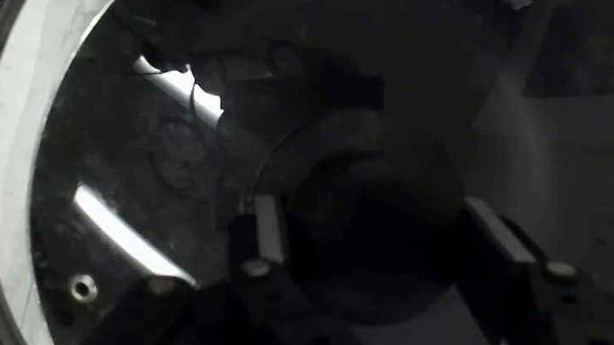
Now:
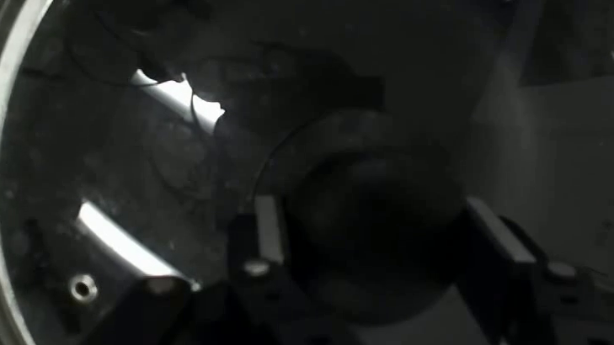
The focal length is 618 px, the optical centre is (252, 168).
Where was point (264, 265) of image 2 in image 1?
on the gripper
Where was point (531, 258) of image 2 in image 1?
on the gripper
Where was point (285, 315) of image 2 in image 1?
on the gripper
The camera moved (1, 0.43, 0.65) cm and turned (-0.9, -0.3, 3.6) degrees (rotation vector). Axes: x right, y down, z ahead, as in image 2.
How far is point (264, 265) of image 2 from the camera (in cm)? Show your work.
Match in image 1: it moves with the camera, so can't triangulate
Depth by eye ≈ 12.6 cm
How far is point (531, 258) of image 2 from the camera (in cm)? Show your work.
Match in image 1: it moves with the camera, so can't triangulate
Depth by eye ≈ 13.3 cm
